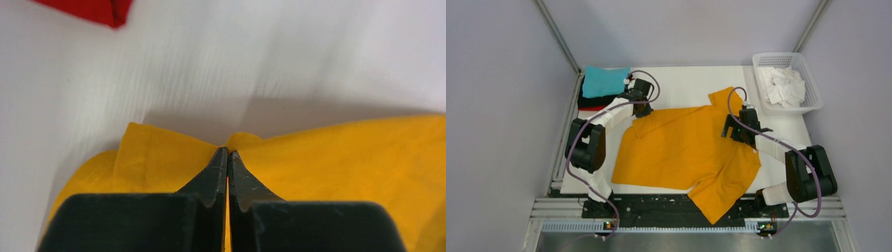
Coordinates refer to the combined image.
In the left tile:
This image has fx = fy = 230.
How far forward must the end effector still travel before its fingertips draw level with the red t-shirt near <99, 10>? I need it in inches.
Projected onto the approach axis, the distance from the fingertips to the red t-shirt near <99, 10> comes to 3.0 inches.
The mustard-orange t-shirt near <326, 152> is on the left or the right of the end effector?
The mustard-orange t-shirt near <326, 152> lies to the gripper's right.
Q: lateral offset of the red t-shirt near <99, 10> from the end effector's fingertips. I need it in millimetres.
Seen from the wrist camera, the red t-shirt near <99, 10> is offset from the fingertips by 86 millimetres left.
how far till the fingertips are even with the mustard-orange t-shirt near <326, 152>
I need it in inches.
Only counting the approach direction, the mustard-orange t-shirt near <326, 152> is forward of the fingertip plane by 1.5 inches.
